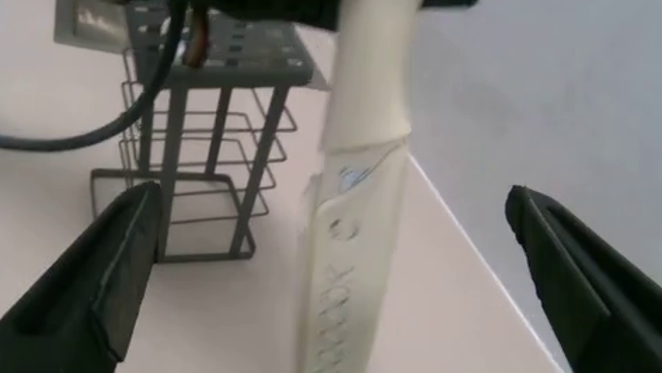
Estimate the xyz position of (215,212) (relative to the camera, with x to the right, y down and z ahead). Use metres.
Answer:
(-0.134, 0.030, 0.522)

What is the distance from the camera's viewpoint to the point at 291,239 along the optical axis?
548 mm

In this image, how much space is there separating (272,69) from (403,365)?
1.106 ft

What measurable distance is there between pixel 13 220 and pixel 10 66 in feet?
0.866

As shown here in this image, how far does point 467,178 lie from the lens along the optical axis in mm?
708

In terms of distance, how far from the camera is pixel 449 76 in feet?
2.463

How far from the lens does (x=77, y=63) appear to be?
2.045 feet

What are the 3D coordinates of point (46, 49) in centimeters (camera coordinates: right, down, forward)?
(-39.5, -19.0, 62.0)

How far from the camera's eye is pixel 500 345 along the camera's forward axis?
0.576 metres

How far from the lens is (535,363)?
58.1 centimetres

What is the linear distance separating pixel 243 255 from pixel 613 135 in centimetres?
44.1

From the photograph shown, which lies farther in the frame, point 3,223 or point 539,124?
point 539,124

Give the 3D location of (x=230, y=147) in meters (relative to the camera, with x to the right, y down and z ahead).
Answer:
(-0.138, -0.052, 0.625)

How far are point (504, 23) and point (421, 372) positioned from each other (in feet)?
1.609

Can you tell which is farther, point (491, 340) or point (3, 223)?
point (491, 340)

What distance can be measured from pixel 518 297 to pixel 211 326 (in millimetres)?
419

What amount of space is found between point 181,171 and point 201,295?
171 millimetres

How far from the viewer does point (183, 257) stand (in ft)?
1.487

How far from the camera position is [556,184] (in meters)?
0.592

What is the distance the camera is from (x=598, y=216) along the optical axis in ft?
1.801
